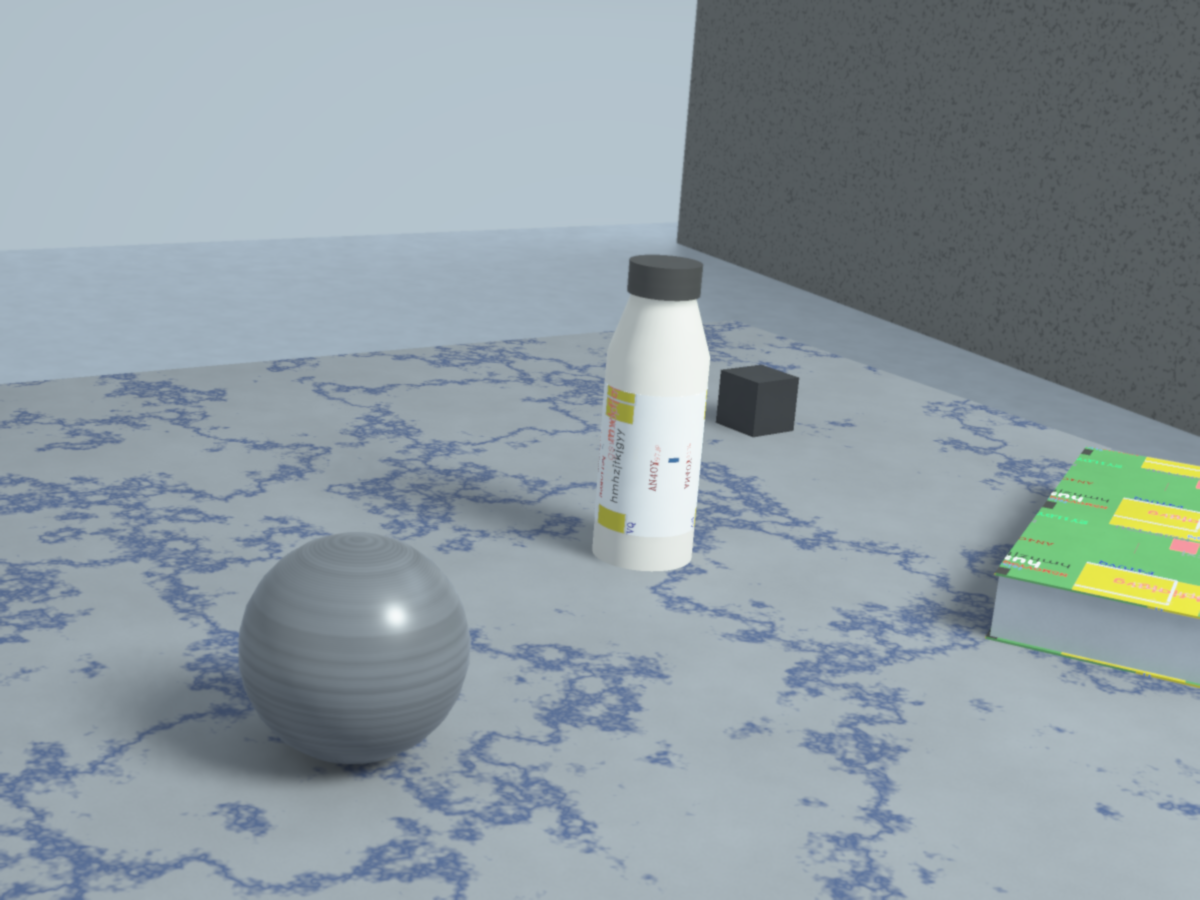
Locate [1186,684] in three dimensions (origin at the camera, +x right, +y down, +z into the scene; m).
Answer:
(0.216, 0.086, 0.612)

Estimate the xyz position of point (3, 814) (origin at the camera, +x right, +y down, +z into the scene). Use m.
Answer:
(-0.168, 0.102, 0.466)

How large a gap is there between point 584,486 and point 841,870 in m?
0.341

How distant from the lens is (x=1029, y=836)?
49.6cm

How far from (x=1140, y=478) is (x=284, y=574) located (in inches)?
17.48

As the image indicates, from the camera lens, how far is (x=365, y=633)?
473mm

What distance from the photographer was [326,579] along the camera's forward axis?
480mm

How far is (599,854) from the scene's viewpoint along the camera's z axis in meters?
0.468

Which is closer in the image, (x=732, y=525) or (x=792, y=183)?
(x=732, y=525)

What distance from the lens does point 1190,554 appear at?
0.670 meters

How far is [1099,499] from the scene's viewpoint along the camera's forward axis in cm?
73.3

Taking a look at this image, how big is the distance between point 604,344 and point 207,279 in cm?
363.8

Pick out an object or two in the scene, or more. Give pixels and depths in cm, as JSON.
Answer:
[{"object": "bottle", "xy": [653, 419], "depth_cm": 66.6}]

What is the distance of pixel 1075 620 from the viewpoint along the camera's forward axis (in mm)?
626

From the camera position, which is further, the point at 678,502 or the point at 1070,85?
the point at 1070,85

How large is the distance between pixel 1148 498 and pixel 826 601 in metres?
0.174

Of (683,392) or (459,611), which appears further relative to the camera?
(683,392)

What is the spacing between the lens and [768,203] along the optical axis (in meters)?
5.122
